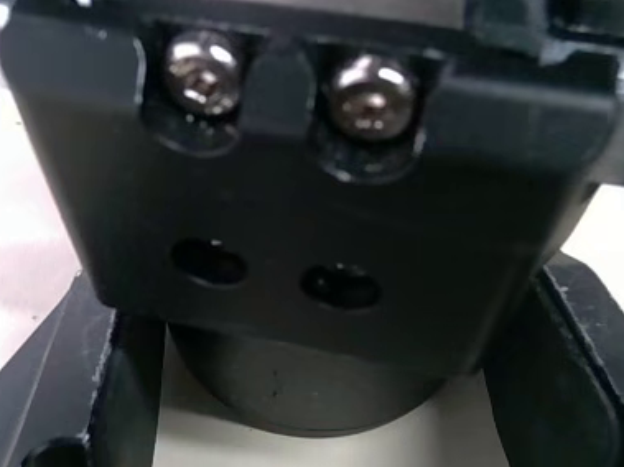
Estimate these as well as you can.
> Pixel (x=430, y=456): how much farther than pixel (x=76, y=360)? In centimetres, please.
2.5 cm
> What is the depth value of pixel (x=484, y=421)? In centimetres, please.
9.0 cm
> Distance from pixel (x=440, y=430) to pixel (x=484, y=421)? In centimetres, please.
0.6 cm
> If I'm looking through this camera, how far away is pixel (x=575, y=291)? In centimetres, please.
7.1 cm
